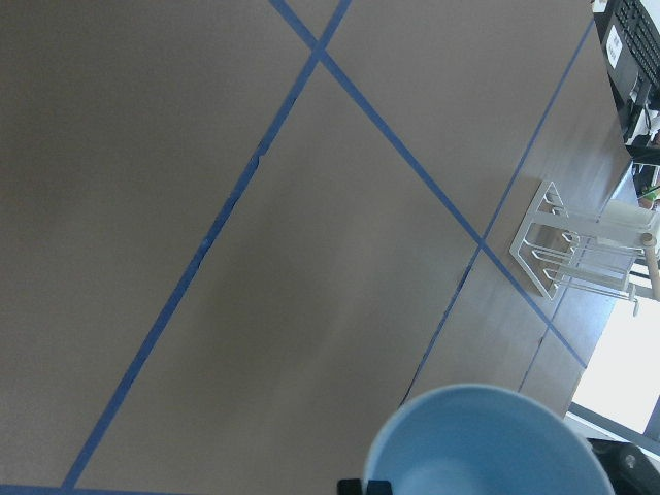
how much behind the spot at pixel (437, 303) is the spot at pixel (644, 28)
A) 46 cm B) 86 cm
A) 46 cm
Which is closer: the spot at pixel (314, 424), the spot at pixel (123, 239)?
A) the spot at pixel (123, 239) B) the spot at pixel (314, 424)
A) the spot at pixel (123, 239)
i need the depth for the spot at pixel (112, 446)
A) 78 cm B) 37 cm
B) 37 cm
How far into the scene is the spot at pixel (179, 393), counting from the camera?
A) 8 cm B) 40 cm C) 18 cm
B) 40 cm
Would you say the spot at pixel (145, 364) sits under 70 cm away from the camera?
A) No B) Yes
B) Yes
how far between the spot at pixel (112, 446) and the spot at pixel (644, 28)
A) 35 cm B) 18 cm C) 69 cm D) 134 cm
D) 134 cm
